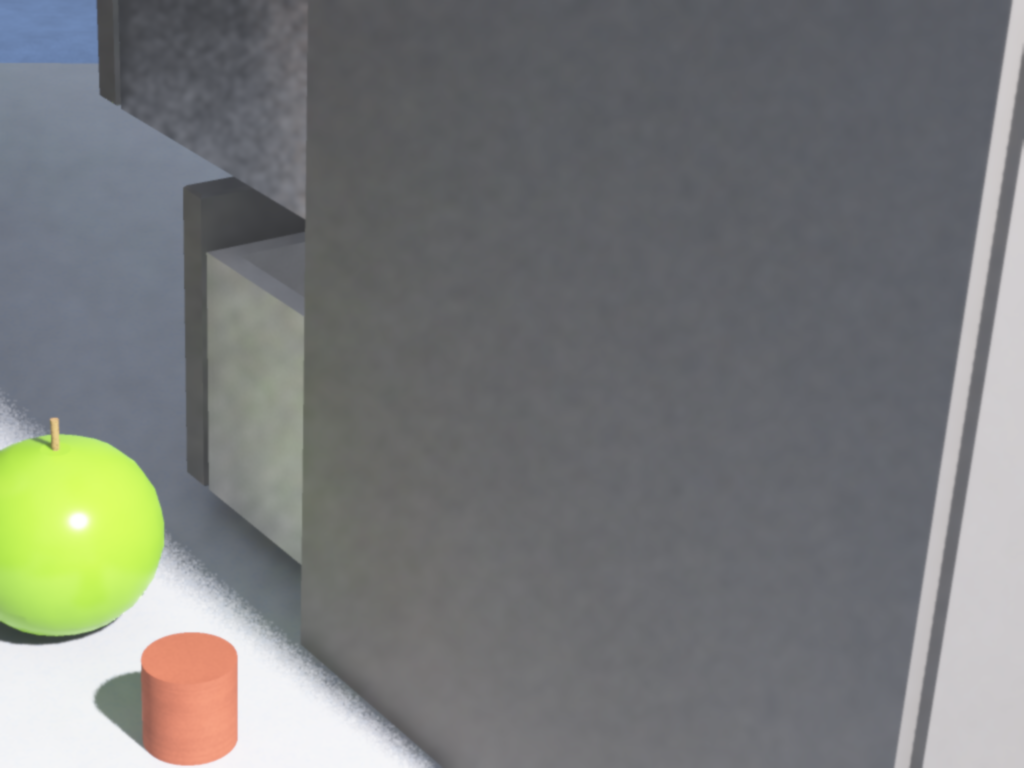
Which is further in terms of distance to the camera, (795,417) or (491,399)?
(491,399)

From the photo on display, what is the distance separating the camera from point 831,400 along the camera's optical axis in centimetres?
45.5

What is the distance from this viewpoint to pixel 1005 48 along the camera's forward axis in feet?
1.300

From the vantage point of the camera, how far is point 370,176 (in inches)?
22.99

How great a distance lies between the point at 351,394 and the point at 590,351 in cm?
11.8

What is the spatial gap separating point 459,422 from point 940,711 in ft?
0.547

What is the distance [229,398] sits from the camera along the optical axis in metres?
0.719

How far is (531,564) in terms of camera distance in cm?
56.2

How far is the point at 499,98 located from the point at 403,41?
1.67 inches

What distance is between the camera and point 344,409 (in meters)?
0.623

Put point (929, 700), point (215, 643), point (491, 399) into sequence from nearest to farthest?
point (929, 700) → point (491, 399) → point (215, 643)

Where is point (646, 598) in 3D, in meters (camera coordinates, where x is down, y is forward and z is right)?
(0.052, 0.524, 0.033)

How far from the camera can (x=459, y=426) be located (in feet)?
1.888

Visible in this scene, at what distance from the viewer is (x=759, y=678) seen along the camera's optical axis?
1.625 feet

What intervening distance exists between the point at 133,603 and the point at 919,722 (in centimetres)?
29.2

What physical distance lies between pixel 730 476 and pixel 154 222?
1.847 feet

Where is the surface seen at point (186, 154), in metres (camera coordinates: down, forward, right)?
(-0.116, 1.085, -0.164)

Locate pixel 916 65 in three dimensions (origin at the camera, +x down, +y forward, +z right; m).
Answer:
(-0.061, 0.415, 0.078)

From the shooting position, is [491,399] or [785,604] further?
[491,399]

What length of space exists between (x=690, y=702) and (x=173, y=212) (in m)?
0.555

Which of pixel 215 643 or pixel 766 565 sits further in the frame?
pixel 215 643

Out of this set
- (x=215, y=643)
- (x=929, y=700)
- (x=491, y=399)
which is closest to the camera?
(x=929, y=700)

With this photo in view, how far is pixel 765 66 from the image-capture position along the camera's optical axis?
1.473ft
